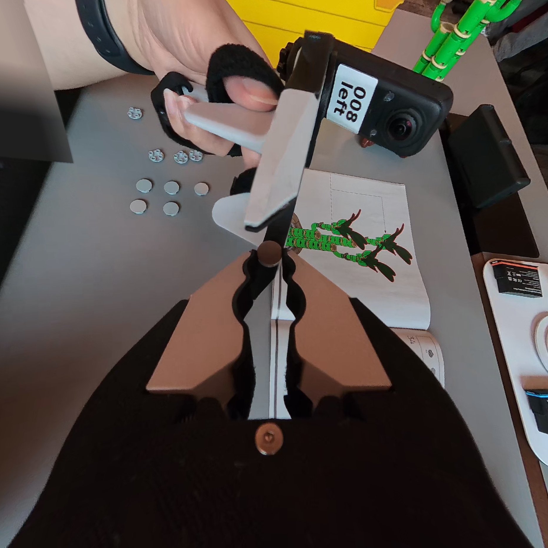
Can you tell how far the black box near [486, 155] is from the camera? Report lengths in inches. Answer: Its depth is about 12.4 in.
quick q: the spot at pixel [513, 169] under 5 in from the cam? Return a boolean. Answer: False
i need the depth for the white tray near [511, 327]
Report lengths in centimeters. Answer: About 28.2 cm from the camera.
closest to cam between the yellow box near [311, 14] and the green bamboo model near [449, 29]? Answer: The green bamboo model is closest.
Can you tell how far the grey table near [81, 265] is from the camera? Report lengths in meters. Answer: The camera is 0.224 m from the grey table near [81, 265].
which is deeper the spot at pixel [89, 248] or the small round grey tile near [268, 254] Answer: The spot at pixel [89, 248] lies farther out.
